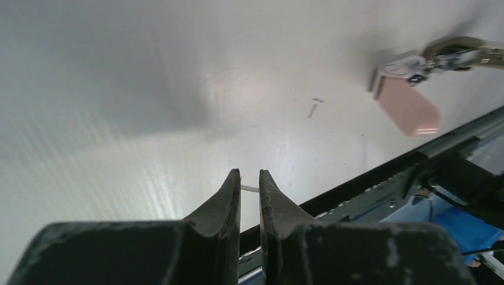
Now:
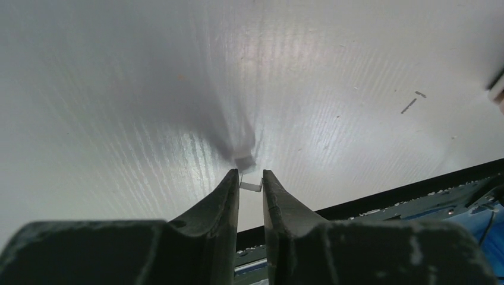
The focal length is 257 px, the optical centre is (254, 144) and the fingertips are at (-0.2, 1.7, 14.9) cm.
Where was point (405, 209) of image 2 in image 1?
[350, 208]
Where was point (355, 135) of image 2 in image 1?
[276, 141]
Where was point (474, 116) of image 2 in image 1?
[371, 114]
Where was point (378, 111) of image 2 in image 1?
[288, 118]
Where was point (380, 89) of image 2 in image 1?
[282, 99]
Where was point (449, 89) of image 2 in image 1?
[340, 94]
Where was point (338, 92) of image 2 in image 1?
[247, 106]
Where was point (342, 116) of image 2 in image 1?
[258, 126]
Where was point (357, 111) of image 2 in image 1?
[269, 120]
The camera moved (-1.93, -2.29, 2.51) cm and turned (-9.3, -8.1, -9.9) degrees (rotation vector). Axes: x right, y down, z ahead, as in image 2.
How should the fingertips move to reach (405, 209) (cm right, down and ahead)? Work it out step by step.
Match in image 1: (350, 208)
Lens distortion: small
Corrected for the turn = (350, 208) rotated by (9.3, 8.1, 9.9) degrees = (380, 187)
Shift in x = 380 - 405 = -25 px
Pixels from centre = 380 - 254 = 126 px
Depth = (focal length × move right - pixels from centre × move ahead) / shift = (257 × (-1.93) - 126 × 2.51) / (-25) = (-496.01 - 316.26) / (-25) = -812.27 / (-25) = 32.5 cm
Right of the camera ≈ 19.3 cm
Down from the camera ≈ 8.3 cm
From the fingertips = (right, down, depth) - fingertips = (19.3, 8.3, 32.5) - (-0.2, 1.7, 14.9) = (19.5, 6.6, 17.6) cm
Is that point where the fingertips would close? no
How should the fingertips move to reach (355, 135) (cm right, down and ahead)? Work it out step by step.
Match in image 1: (276, 141)
Lens distortion: small
Corrected for the turn = (276, 141) rotated by (9.3, 8.1, 9.9) degrees = (318, 106)
Shift in x = 318 - 355 = -37 px
Pixels from centre = 318 - 254 = 64 px
Depth = (focal length × move right - pixels from centre × move ahead) / shift = (257 × (-1.93) - 64 × 2.51) / (-37) = (-496.01 - 160.64) / (-37) = -656.65 / (-37) = 17.7 cm
Right of the camera = (x - centre x) × depth / focal length = (355 - 254) × 17.7 / 257 = 7.0 cm
Down from the camera = (y - centre y) × depth / focal length = (135 - 144) × 17.7 / 257 = -0.6 cm
From the fingertips = (right, down, depth) - fingertips = (7.0, -0.6, 17.7) - (-0.2, 1.7, 14.9) = (7.2, -2.3, 2.8) cm
Is that point where the fingertips would close? no
